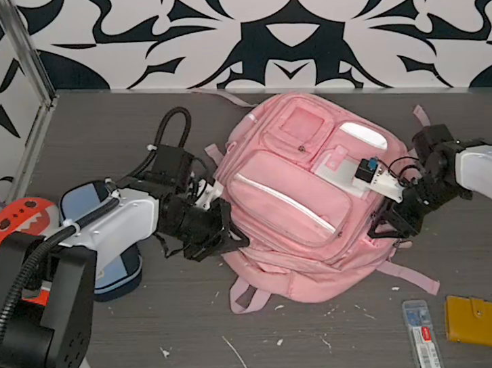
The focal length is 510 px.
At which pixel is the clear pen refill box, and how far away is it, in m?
(417, 312), 0.883 m
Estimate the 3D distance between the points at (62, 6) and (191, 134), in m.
0.476
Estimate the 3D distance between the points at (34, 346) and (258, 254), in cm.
45.4
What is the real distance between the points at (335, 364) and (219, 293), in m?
0.234
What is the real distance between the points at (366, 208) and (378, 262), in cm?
10.3
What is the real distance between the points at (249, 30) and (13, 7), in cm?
50.7
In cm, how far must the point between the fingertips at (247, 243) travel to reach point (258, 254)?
3.5
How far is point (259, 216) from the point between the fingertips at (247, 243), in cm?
5.1
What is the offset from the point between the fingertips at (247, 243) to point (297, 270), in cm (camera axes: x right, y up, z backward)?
8.8, -4.5, 1.6
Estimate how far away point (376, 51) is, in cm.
121.2
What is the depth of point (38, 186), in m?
1.090
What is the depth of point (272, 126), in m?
1.074
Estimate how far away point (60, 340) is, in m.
0.469
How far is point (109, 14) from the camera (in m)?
1.127
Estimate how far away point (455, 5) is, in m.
1.123
